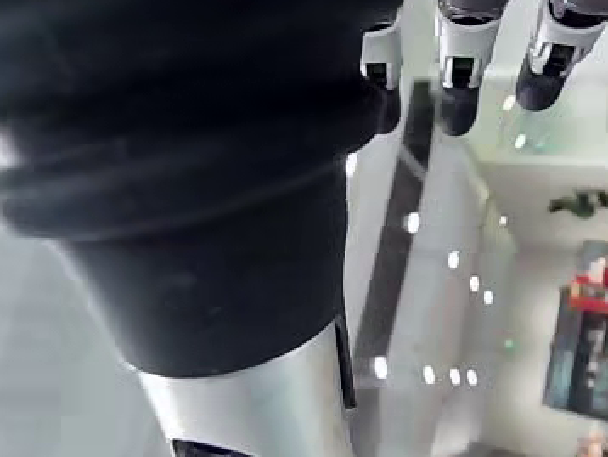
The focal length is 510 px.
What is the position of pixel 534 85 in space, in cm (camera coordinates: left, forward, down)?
(-8.5, 18.3, -5.3)

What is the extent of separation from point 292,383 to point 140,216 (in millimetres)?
29

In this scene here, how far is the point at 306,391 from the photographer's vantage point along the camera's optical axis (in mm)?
71

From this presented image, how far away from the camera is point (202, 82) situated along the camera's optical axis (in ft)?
0.183

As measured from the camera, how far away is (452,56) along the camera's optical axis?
164 mm

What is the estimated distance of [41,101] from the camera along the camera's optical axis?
0.054 m

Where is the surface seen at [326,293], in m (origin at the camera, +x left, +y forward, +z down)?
(-0.003, 0.069, 0.009)

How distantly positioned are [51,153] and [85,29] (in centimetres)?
1.4

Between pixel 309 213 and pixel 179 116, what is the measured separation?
1.8 cm

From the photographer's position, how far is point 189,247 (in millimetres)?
61

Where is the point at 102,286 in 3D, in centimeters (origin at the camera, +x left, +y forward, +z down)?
(2.4, 6.6, 0.7)

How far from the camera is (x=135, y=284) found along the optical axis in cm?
6.4

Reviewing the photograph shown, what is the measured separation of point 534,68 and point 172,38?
15.9cm

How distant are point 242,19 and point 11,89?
2.3cm

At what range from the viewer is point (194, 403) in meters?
0.070

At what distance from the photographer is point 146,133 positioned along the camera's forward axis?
5.6 cm

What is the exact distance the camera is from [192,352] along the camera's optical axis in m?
0.066

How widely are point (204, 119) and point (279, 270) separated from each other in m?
0.020
